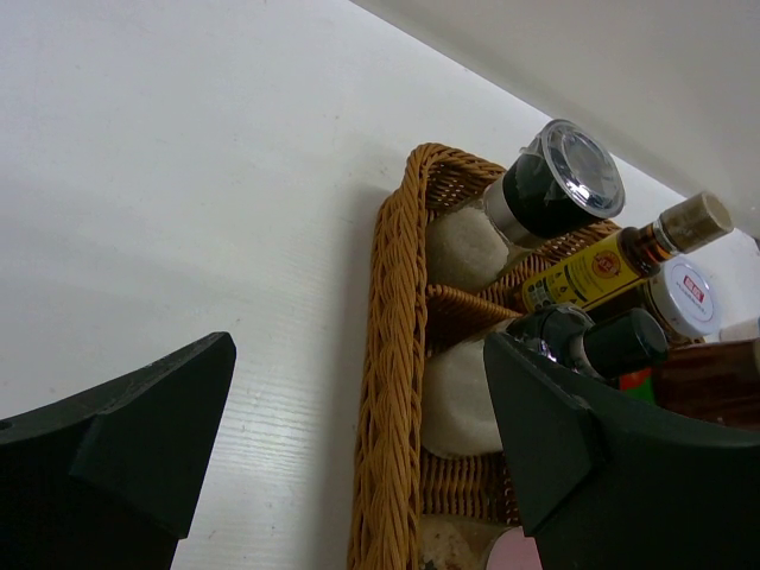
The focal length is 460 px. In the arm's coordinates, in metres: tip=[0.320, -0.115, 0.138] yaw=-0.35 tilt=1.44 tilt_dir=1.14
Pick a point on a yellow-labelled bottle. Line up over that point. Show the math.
Yellow-labelled bottle: pixel (626, 258)
Spot straight below the gripper: (246, 429)
Error right in the picture ≈ 0.196 m
Error up in the picture ≈ 0.104 m
Picture right, in the arm's axes = (cos(yaw), sin(yaw)) = (cos(-0.35), sin(-0.35)) = (0.939, -0.343)
Picture up, in the arm's axes = (-sin(yaw), cos(yaw)) = (0.343, 0.939)
Move = error right * picture right + error up * picture up = 0.196 * (0.939, -0.343) + 0.104 * (0.343, 0.939) = (0.220, 0.030) m
New position = tip + move = (0.320, -0.115) + (0.220, 0.030) = (0.540, -0.085) m
Distance to move = sqrt(0.220^2 + 0.030^2) = 0.222 m
Lined up to begin with (within 0.02 m)? 0.222 >= 0.02, so no
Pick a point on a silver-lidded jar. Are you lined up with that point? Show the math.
Silver-lidded jar: pixel (563, 184)
Spot straight below the gripper: (246, 429)
Error right in the picture ≈ 0.108 m
Error up in the picture ≈ 0.104 m
Picture right, in the arm's axes = (cos(yaw), sin(yaw)) = (cos(-0.35), sin(-0.35)) = (0.939, -0.343)
Picture up, in the arm's axes = (-sin(yaw), cos(yaw)) = (0.343, 0.939)
Move = error right * picture right + error up * picture up = 0.108 * (0.939, -0.343) + 0.104 * (0.343, 0.939) = (0.137, 0.061) m
New position = tip + move = (0.320, -0.115) + (0.137, 0.061) = (0.457, -0.054) m
Distance to move = sqrt(0.137^2 + 0.061^2) = 0.150 m
Lined up (within 0.02 m)? 0.150 >= 0.02, so no
